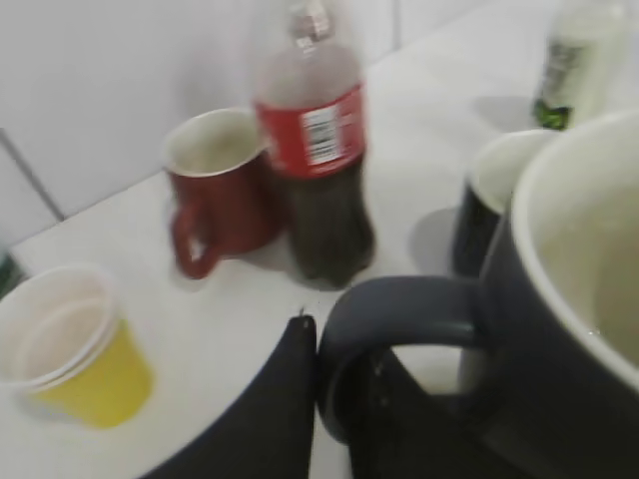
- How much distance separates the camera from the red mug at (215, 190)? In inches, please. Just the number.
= 12.8
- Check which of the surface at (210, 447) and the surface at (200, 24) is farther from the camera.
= surface at (200, 24)
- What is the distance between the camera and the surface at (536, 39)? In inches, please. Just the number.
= 21.2
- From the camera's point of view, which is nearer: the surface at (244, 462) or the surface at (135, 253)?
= surface at (244, 462)
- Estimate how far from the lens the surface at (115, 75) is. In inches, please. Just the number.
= 15.9
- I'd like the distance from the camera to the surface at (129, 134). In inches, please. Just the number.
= 17.2
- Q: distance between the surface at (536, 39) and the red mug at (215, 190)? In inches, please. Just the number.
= 16.2
